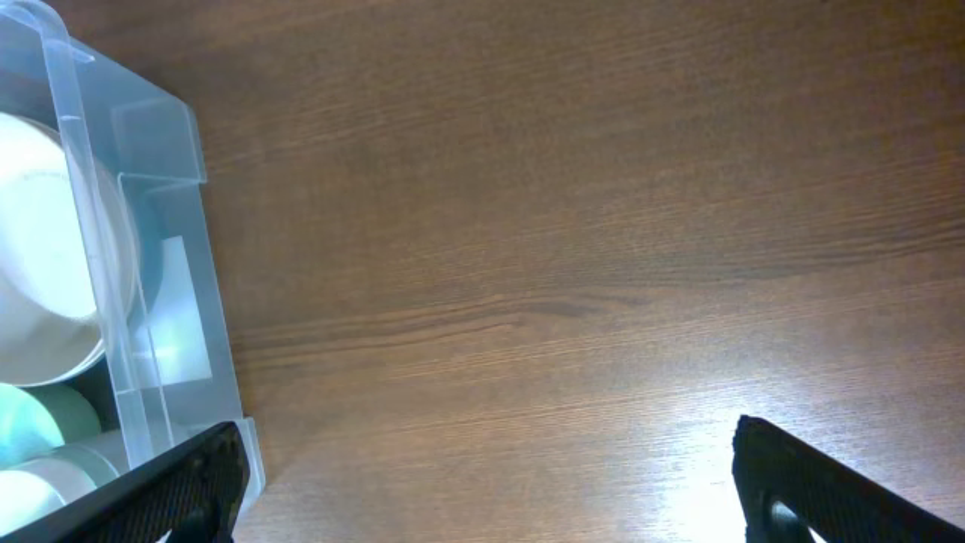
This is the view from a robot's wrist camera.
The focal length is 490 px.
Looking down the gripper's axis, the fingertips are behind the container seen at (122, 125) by 262 mm.
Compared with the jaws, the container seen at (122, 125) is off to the left.
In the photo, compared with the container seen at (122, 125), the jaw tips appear lower.
